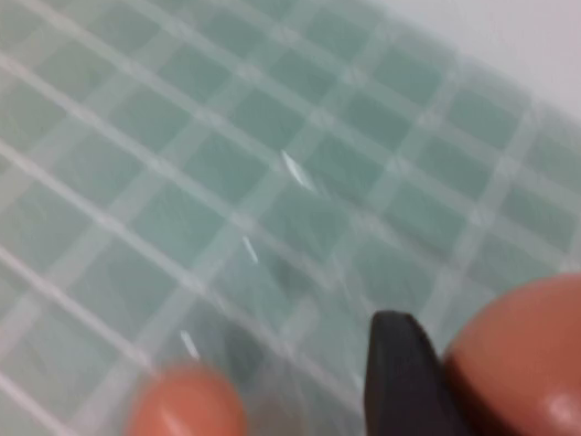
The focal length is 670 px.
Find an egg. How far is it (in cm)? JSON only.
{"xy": [191, 402], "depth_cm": 22.4}
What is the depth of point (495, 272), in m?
0.345
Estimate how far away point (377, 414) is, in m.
0.079
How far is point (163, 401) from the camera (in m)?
0.222
